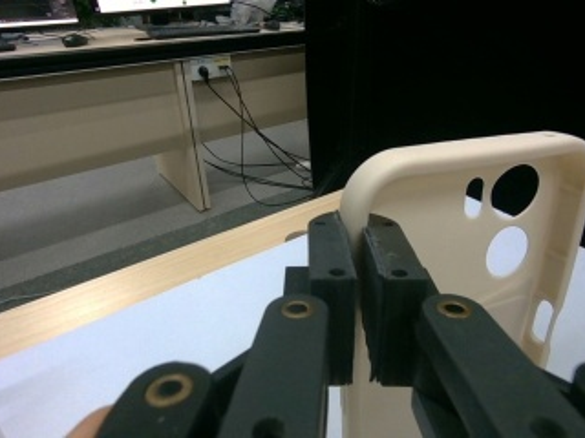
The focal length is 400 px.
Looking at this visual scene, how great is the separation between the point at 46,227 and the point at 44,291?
0.489m

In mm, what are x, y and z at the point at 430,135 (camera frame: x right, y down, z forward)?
(435, -262, 1222)

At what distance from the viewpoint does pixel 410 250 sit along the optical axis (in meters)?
0.088

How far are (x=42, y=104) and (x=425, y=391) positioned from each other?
1.564 m

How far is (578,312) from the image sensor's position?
1.254 ft

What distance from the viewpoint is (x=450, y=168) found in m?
0.127

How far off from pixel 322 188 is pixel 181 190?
77.4cm

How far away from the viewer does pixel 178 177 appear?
76.59 inches

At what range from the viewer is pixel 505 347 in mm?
59

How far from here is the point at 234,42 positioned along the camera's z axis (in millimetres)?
1341

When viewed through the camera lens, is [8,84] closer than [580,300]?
No

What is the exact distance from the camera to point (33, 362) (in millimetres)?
361

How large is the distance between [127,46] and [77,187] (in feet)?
3.982

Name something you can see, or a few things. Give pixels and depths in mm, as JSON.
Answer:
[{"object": "case", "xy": [468, 265], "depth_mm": 173}]

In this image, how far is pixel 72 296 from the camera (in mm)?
465

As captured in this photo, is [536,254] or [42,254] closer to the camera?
[536,254]

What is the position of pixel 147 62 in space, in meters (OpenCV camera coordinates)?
(-0.478, -0.518, 1.340)

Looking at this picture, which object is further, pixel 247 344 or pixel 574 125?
pixel 574 125
